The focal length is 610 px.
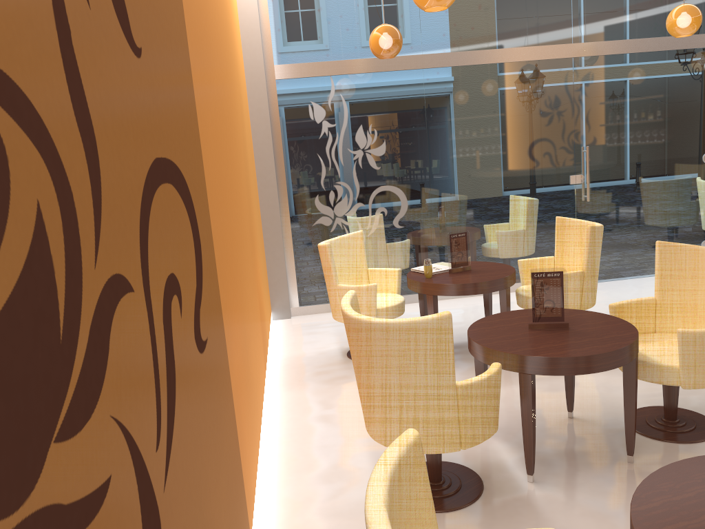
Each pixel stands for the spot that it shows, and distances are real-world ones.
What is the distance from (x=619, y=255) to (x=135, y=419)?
269 inches

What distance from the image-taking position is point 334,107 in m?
6.36

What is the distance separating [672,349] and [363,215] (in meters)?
3.71

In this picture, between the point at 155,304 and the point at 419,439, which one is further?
the point at 419,439

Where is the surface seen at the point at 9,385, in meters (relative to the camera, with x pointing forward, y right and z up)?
(0.65, -0.36, -0.13)

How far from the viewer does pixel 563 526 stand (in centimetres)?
271

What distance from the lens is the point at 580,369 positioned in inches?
113

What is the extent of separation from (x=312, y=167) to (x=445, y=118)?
1.50 metres

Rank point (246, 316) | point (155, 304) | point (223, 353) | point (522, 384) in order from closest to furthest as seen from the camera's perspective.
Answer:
point (155, 304)
point (223, 353)
point (522, 384)
point (246, 316)

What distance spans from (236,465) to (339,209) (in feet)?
14.4

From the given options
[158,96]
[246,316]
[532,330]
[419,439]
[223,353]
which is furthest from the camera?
[246,316]

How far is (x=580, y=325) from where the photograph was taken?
10.9 ft

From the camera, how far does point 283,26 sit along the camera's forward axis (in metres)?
6.17

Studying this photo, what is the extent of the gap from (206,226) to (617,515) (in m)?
2.21

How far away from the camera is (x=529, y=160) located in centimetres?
668

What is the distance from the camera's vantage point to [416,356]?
260 cm

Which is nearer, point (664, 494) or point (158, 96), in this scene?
point (158, 96)

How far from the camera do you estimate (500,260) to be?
6.84 metres

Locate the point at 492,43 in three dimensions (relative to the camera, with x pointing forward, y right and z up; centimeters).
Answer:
(642, 147, 232)

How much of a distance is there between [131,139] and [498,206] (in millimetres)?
5852

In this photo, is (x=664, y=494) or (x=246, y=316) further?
(x=246, y=316)

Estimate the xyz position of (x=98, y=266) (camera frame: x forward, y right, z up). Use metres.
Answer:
(0.97, -0.41, 0.00)

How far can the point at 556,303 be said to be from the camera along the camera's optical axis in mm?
3267
